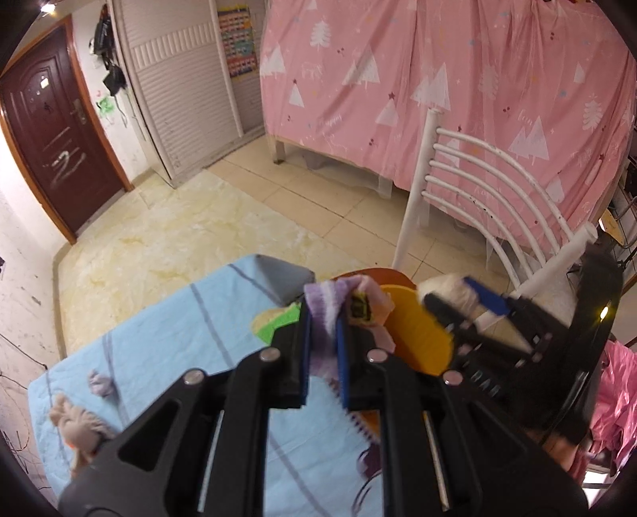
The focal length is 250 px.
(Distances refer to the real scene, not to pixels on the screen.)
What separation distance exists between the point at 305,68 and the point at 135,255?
1.566 meters

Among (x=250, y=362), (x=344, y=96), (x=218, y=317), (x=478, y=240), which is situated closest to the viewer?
(x=250, y=362)

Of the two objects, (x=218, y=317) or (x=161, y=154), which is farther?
(x=161, y=154)

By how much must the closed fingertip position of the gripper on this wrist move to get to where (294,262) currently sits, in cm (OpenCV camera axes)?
(-14.0, 1.8, 107.9)

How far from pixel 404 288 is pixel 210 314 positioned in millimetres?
295

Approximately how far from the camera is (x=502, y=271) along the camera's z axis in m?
1.073

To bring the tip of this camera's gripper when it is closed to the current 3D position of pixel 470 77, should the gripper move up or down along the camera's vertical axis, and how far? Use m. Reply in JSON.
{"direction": "up", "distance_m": 0.748}

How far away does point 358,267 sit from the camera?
117.6 centimetres

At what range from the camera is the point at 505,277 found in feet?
3.476

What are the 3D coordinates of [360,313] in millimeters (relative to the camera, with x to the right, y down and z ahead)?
(18, 29, 112)

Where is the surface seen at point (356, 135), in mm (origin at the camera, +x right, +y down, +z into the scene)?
(178, -605, 1176)

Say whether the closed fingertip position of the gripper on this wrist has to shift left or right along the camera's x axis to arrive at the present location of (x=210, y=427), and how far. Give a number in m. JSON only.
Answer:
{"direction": "left", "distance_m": 0.034}

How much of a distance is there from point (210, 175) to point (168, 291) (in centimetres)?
102.5

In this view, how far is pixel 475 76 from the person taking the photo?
669 millimetres

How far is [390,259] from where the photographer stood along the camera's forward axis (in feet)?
3.897

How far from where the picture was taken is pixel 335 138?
126.3 cm

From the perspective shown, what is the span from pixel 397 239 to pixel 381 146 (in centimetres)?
48.9

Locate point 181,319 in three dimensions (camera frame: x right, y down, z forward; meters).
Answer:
(-0.161, 0.078, 0.240)

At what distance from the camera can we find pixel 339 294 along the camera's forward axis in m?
0.108

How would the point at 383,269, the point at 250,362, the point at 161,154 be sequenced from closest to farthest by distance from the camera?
the point at 250,362 < the point at 383,269 < the point at 161,154

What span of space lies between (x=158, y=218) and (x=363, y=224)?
1438mm

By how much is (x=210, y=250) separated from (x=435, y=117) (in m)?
1.262

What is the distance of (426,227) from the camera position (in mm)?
1289

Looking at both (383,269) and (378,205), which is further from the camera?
(378,205)

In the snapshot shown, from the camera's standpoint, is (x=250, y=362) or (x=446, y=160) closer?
(x=250, y=362)

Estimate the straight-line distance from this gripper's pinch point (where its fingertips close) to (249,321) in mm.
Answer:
137

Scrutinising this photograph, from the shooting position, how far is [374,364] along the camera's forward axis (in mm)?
70
